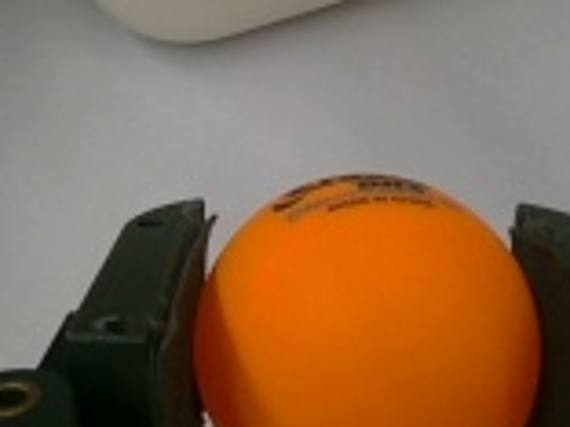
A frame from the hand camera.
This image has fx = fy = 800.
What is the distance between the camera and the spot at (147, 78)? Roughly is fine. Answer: about 22 cm
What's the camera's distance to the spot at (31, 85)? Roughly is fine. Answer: about 22 cm
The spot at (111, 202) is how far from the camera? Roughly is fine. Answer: about 21 cm
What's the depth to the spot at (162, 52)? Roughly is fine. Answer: about 23 cm
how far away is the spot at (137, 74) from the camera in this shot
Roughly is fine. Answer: about 22 cm
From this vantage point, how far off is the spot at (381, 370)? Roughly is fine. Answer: about 6 cm
